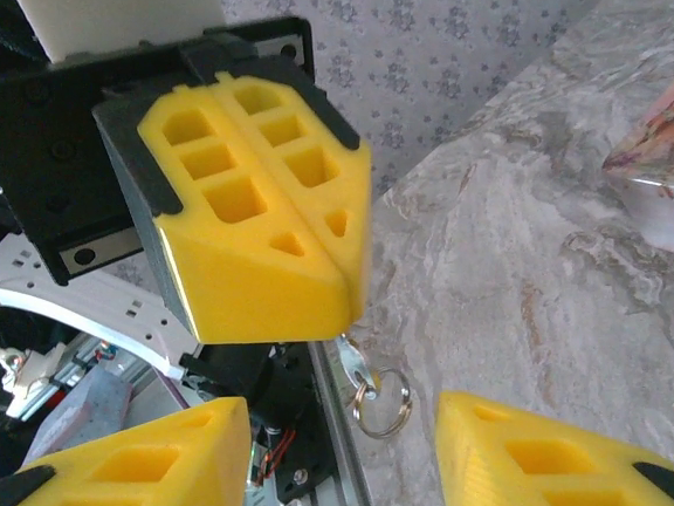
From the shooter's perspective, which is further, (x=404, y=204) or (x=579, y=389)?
(x=404, y=204)

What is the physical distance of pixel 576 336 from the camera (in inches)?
13.91

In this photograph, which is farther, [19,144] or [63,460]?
[19,144]

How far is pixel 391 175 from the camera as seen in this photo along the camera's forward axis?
0.75 m

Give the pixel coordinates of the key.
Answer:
[355, 363]

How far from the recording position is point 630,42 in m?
0.52

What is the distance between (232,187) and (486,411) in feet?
0.21

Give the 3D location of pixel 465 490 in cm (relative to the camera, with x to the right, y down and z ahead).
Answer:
(2.1, 3.9, 7.5)

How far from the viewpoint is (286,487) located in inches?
17.45

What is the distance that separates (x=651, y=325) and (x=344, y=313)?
32.4cm

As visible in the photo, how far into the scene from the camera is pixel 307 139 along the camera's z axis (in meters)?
0.10

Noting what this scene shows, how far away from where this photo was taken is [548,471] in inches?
2.91

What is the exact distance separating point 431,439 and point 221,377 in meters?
0.19

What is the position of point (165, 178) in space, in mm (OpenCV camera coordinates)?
(-34, -15, 90)

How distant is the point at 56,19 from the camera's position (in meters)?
0.11

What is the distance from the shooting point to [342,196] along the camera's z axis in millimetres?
95

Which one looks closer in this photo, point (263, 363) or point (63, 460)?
point (63, 460)

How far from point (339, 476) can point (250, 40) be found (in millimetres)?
392
